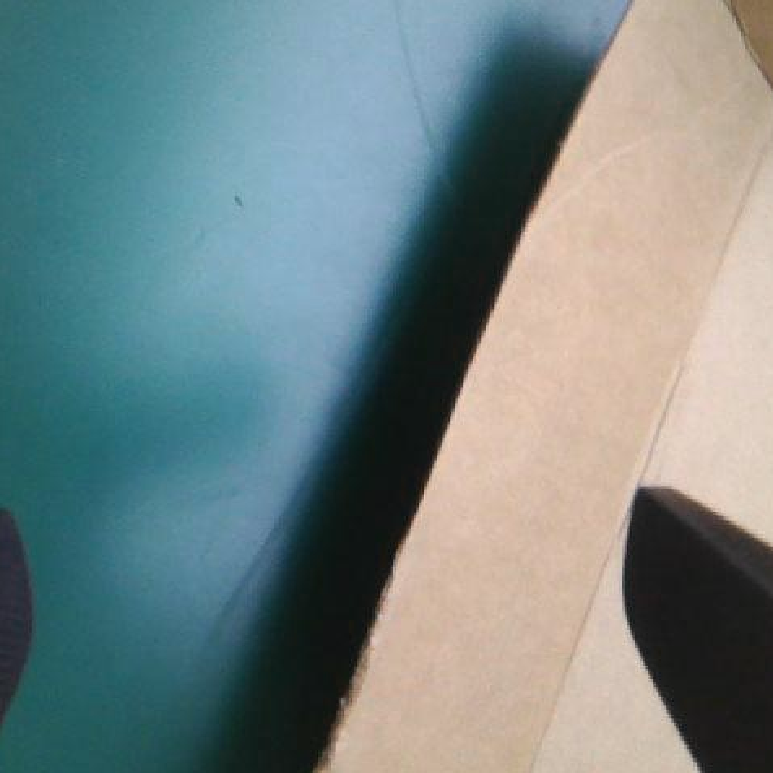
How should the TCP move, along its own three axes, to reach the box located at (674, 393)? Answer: Right: 121 mm, down: 40 mm, forward: 148 mm.
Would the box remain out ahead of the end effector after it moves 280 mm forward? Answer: No.
